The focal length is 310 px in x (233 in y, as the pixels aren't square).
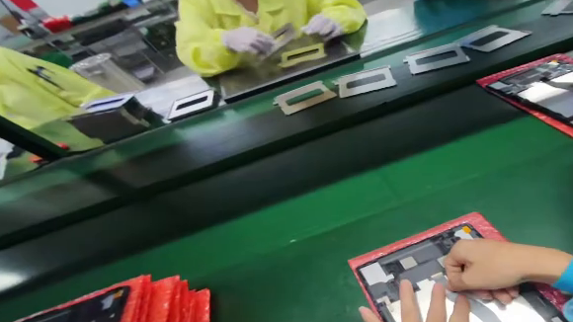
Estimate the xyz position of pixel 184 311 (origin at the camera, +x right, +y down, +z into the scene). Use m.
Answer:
(-0.118, 0.230, 0.371)

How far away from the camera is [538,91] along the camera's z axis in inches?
19.51

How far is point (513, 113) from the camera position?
48.1cm

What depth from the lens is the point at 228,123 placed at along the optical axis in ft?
3.09

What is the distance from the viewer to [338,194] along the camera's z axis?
51.8 cm

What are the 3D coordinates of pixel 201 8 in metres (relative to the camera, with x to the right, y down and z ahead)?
(-0.211, -0.558, 1.161)

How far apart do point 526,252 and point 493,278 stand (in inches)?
1.68

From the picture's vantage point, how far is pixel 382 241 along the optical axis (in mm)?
384

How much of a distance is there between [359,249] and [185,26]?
108.6cm

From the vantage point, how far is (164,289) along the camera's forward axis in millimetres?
373

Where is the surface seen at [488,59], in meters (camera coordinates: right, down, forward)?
(0.436, -0.299, 0.658)

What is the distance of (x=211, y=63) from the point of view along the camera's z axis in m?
1.08

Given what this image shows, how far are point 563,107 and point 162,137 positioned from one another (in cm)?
95.0

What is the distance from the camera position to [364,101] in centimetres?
72.2

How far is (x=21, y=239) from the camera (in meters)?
0.83
